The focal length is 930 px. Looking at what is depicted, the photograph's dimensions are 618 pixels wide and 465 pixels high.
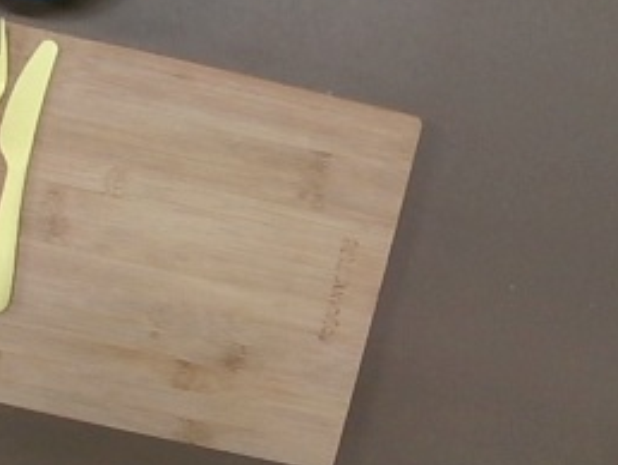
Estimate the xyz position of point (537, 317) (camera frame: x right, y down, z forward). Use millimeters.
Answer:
(149, 56, 635)

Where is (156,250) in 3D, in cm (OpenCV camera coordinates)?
(-9.7, 1.1, 58.0)

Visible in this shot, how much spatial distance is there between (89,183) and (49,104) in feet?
0.179

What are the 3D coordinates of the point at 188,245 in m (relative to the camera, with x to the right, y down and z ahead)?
(-0.077, 0.008, 0.582)

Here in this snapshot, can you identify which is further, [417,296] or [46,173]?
[417,296]

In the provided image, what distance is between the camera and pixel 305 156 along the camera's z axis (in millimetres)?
585

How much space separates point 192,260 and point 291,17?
0.164 meters

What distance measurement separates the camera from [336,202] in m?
0.591

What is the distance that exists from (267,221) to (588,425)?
0.262 metres

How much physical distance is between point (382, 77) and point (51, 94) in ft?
0.682

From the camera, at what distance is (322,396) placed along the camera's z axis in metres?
0.608

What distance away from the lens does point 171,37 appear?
22.72 inches

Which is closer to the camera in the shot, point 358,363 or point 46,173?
point 46,173

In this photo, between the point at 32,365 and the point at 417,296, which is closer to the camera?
the point at 32,365

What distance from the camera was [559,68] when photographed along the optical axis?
614 millimetres

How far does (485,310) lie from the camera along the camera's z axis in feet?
2.066

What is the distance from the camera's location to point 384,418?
0.630m

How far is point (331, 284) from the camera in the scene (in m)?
0.598

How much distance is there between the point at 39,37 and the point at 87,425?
0.253 m

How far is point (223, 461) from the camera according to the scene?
619 millimetres

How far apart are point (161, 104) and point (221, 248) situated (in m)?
0.097
